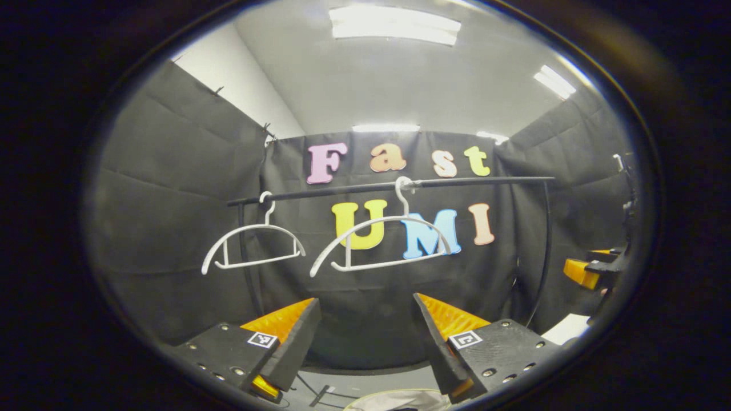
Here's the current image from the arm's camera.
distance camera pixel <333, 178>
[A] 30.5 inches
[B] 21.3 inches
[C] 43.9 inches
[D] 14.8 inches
C
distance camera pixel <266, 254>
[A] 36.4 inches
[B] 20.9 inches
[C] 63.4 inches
A
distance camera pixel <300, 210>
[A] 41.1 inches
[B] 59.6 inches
A
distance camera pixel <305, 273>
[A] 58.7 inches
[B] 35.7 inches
B
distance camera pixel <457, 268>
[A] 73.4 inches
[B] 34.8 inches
B
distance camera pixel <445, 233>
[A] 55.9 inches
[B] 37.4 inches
B
